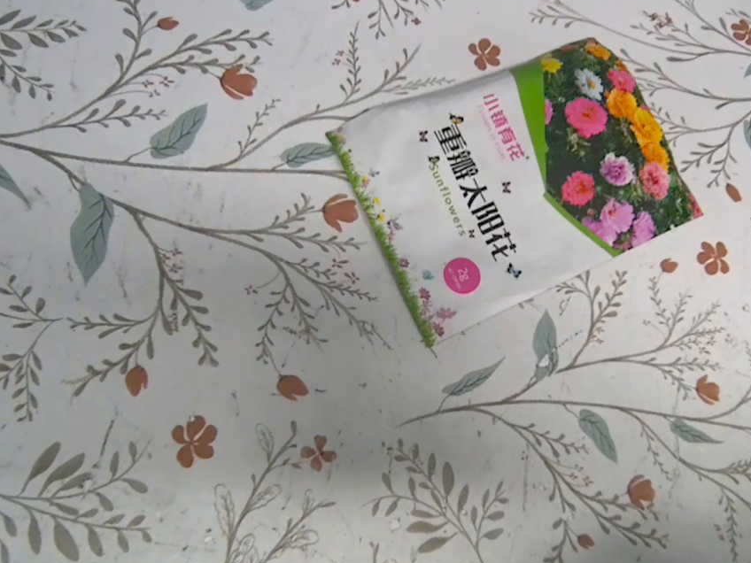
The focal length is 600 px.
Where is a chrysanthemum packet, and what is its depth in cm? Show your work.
Position in the image: (512, 175)
Edge pixels: (470, 81), (564, 279)
Size in pixels = sqrt((564 - 470)**2 + (279 - 81)**2) = 219 px
Real size ~ 10.0 cm
Distance from the camera = focal length * real size / size in pixels = 600 * 10.0 / 219 = 27.4 cm
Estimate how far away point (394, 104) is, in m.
0.273
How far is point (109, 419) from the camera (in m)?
0.219
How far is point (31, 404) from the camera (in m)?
0.217
